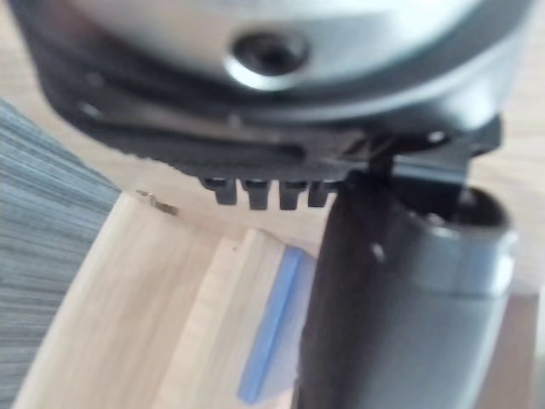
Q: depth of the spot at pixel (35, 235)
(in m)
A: 0.544m
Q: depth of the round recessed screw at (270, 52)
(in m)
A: 0.042m
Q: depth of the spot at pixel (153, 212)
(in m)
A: 0.684m
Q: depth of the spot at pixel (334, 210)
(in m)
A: 0.068m
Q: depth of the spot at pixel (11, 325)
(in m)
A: 0.542m
